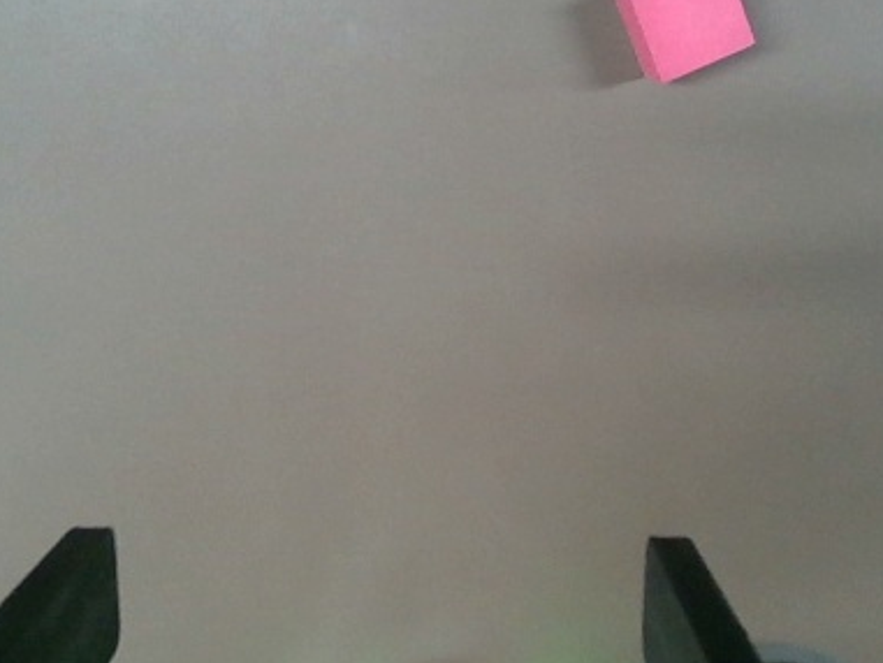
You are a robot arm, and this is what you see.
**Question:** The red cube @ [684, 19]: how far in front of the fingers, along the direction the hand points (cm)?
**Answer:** The forward distance from the fingertips along the approach axis to the red cube @ [684, 19] is 38.3 centimeters.

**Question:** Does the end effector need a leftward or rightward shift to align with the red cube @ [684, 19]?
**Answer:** For alignment with the red cube @ [684, 19], the direction of travel is right.

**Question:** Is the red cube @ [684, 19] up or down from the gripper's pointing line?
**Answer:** In the gripper's own frame, the vertical direction toward the red cube @ [684, 19] is up.

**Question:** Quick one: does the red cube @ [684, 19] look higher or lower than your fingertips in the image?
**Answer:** The red cube @ [684, 19] is higher in the image.

